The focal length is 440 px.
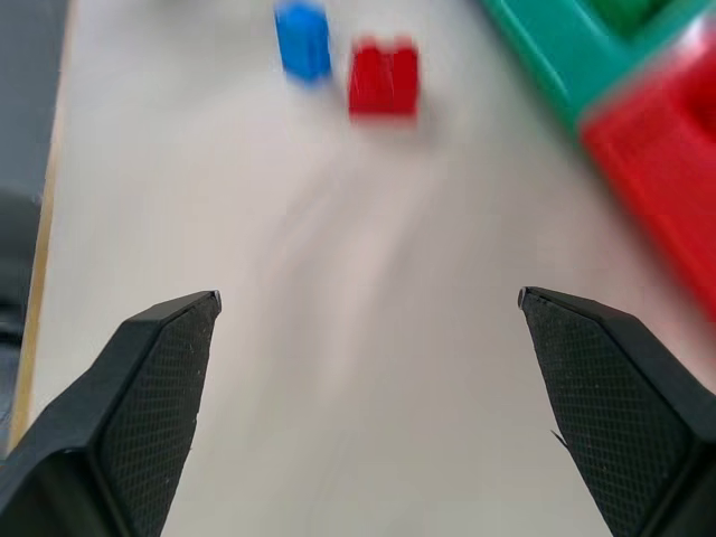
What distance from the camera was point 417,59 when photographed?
7.69 inches

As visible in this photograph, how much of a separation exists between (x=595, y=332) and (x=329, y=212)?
0.406 ft

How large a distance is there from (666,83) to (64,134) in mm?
243

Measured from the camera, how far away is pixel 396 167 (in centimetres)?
19.1

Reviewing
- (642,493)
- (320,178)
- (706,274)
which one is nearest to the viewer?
(642,493)

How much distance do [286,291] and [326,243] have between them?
0.025m

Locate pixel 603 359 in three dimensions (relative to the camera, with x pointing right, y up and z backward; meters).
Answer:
(0.041, -0.015, -0.071)

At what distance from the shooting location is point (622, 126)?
14.9cm

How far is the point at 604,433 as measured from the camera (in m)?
0.070

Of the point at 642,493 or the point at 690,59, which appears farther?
the point at 690,59

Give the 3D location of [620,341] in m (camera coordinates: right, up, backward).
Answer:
(0.042, -0.012, -0.069)

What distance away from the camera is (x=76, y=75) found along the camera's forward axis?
0.222 m

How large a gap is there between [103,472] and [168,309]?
3.2 cm

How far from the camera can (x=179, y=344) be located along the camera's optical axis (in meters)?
0.078

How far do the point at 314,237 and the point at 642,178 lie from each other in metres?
0.117

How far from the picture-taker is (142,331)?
0.071 metres

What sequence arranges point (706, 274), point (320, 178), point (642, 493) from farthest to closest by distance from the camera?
point (320, 178), point (706, 274), point (642, 493)

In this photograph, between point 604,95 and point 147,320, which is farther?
point 604,95

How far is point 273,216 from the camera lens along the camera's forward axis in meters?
0.179

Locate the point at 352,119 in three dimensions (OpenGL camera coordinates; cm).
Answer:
(0.1, 6.9, -20.4)

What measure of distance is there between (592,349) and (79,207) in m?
0.193

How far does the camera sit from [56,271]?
0.169 metres

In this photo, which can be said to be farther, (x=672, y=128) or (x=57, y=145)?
(x=57, y=145)
